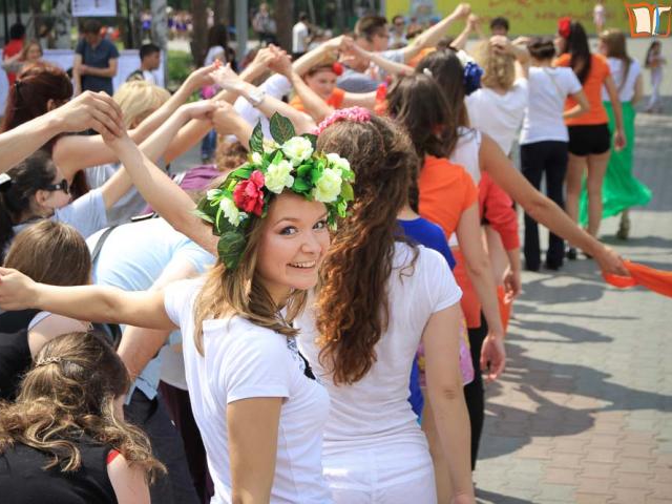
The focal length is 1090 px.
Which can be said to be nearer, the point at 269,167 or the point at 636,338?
the point at 269,167

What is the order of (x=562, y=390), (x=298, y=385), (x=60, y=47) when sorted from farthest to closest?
(x=60, y=47) > (x=562, y=390) > (x=298, y=385)

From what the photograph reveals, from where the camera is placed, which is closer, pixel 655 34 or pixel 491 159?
pixel 491 159

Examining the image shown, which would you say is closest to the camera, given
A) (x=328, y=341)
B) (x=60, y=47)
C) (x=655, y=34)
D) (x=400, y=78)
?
(x=328, y=341)

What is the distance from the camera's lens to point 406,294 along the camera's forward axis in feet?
10.7

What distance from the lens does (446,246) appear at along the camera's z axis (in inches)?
151

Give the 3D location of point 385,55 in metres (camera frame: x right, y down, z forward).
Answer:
(0.37, -1.48, 8.21)

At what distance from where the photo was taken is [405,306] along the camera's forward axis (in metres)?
3.25

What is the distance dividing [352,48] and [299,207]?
3.71 m

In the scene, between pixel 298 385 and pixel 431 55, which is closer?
pixel 298 385

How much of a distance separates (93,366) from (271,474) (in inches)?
25.5

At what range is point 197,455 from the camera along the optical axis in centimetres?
471

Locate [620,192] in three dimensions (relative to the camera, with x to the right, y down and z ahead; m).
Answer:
(2.91, -0.61, 11.16)

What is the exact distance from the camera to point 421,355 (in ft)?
13.6

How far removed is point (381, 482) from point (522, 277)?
6.97 m

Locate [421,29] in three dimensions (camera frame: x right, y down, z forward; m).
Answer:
(1.29, -3.35, 16.51)

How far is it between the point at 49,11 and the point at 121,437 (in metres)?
18.6

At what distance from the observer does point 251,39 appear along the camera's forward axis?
153 feet

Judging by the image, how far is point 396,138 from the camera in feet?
11.1

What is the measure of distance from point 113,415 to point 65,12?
52.5 ft

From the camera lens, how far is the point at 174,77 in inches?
1118

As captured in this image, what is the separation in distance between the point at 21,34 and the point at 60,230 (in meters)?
14.3

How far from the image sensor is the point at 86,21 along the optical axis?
1533 centimetres
